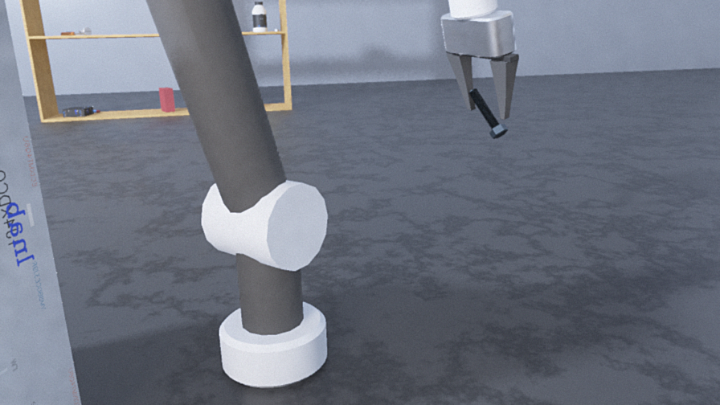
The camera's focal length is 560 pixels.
From the lens, the spot at pixel (x=17, y=327) is about 29.4 centimetres away.
Relative to the camera, the bolt located at (x=488, y=115) sits at a depth of 67.9 centimetres.
The camera depth at the spot at pixel (x=55, y=358) is 32.1 centimetres.
The range from the camera to the spot at pixel (x=623, y=158) is 112.5 centimetres.
Relative to the camera, the spot at pixel (x=28, y=270) sits at a depth of 30.0 centimetres.
The distance from the camera to the spot at pixel (x=159, y=32) is 32.6 centimetres.
The camera sees the spot at pixel (x=370, y=231) at a depth of 72.7 centimetres.
The depth of the spot at pixel (x=305, y=230) is 39.1 centimetres.
